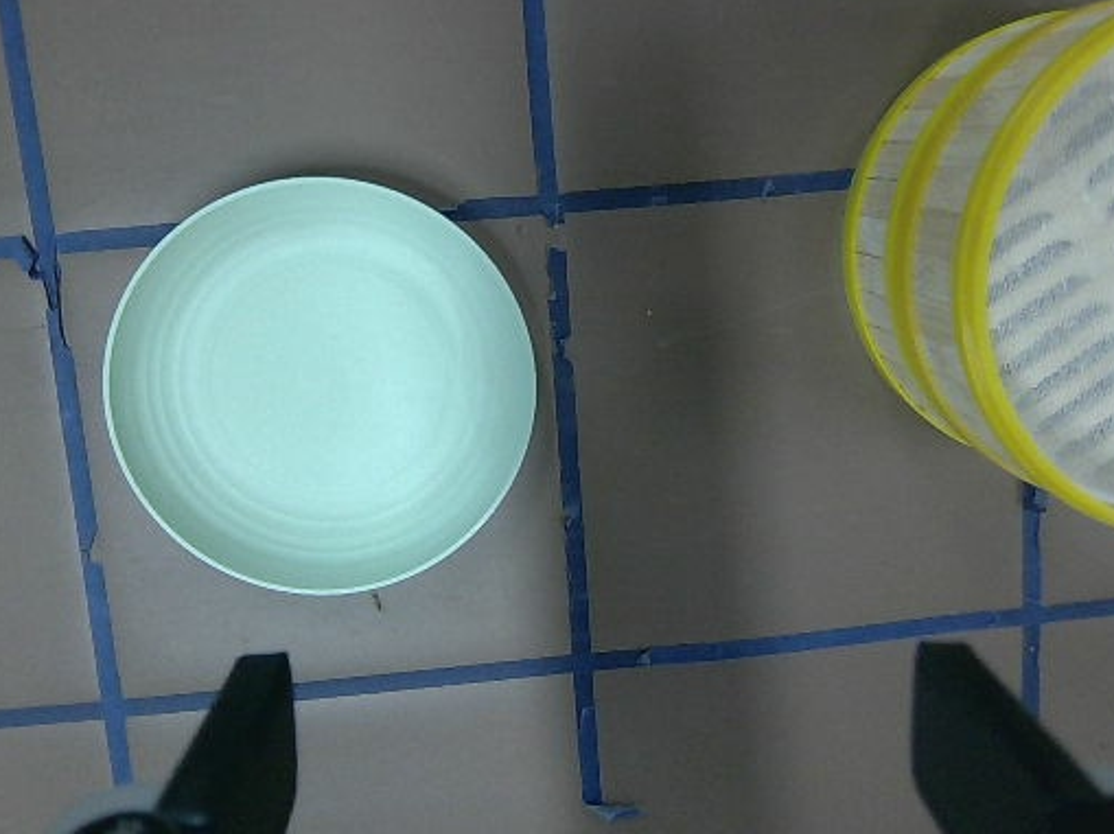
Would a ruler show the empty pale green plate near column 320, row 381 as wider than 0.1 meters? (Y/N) Y
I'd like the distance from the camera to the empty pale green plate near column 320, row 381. roughly 49.4 centimeters
